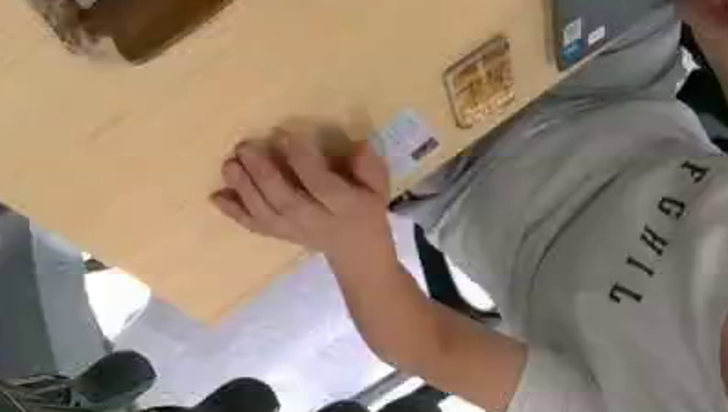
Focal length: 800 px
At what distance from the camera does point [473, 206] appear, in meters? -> 1.095
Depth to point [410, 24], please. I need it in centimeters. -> 57.0
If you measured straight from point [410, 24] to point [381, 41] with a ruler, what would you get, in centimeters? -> 2.4
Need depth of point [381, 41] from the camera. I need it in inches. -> 22.3
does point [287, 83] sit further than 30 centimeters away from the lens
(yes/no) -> Yes.
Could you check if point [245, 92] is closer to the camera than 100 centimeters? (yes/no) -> Yes.
